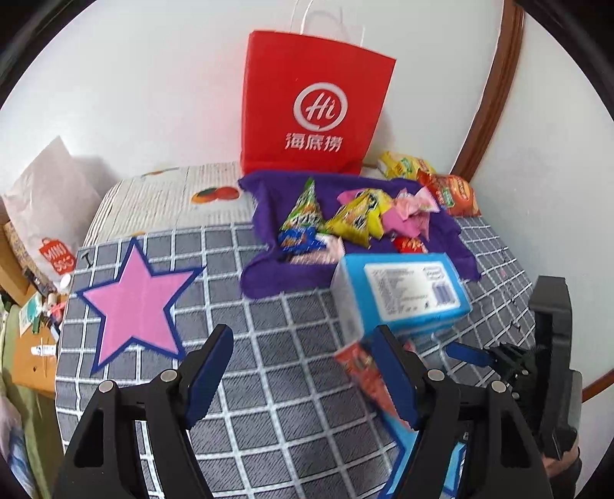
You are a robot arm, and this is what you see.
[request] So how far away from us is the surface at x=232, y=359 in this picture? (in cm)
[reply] Depth: 21.1 centimetres.
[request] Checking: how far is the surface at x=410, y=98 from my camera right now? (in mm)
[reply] Its depth is about 421 millimetres.
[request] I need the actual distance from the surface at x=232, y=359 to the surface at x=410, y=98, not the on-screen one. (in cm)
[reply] Estimated: 63.4 centimetres.
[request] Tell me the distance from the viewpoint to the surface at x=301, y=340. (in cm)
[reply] Roughly 23.6 centimetres from the viewpoint.
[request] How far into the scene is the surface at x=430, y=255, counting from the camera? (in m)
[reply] Roughly 0.264 metres.
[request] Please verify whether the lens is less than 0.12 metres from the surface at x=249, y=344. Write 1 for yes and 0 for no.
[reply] 0
